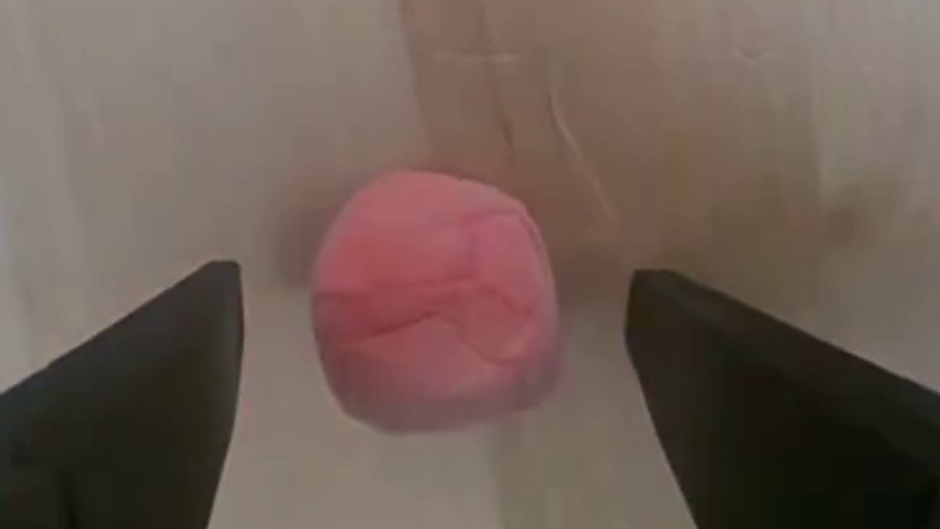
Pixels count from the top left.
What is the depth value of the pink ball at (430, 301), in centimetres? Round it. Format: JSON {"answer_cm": 9}
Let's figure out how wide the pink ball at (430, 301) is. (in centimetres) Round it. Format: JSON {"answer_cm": 3}
